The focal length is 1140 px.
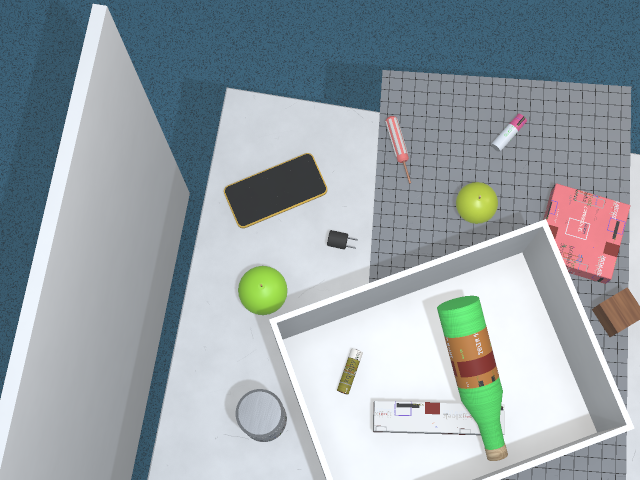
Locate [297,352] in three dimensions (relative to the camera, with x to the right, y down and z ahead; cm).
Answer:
(-3.3, 16.6, 168.1)

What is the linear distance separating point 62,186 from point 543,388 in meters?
0.744

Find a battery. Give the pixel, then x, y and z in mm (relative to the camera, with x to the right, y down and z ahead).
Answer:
[349,371], at (43, 191, 1657)

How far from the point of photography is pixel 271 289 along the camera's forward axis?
1.642 m

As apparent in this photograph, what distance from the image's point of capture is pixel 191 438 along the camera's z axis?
165.9cm

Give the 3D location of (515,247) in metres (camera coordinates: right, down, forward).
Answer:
(0.281, 0.011, 1.643)

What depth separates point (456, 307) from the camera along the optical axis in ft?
5.107

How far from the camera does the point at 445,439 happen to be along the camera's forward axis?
1652mm

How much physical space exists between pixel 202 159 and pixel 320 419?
102.4 centimetres

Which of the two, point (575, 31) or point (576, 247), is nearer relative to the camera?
point (576, 247)

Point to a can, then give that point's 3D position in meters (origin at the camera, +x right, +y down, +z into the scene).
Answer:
(261, 415), at (-0.079, 0.238, 1.545)

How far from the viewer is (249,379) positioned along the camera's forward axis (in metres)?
1.678

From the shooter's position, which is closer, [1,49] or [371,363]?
[371,363]

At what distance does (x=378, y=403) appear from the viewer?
5.342ft

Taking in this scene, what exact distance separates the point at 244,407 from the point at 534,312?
0.461 metres

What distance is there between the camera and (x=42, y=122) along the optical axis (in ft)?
8.423

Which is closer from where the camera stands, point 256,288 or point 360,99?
point 256,288

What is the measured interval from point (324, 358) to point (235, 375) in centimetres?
13.3

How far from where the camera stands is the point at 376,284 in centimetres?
153.4
